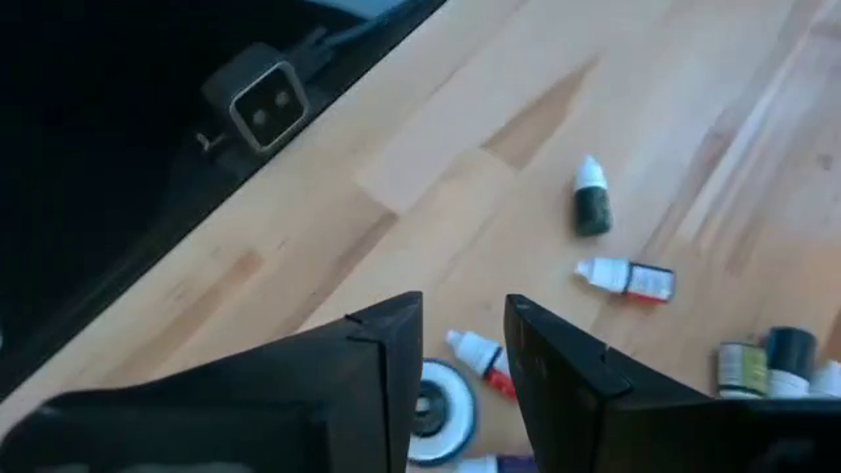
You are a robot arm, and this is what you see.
Prompt: To tow the dark bottle at (593, 199) toward the nearer side edge of the picture, do you pull it left?
Response: no

Prompt: Would you agree or disagree with calling it a mistake to say the dark bottle at (593, 199) is left of the gripper from the camera's view?
Response: agree

Prompt: Suppose the photo is turned upside down. Does the white-and-red bottle at (480, 360) end up nearer the top than the dark bottle at (593, 199)?
Response: yes

Prompt: In OpenGL-style texture coordinates with v = 0 at the bottom of the image, which has the smaller v, the white-and-red bottle at (480, 360) or the dark bottle at (593, 199)?
Response: the white-and-red bottle

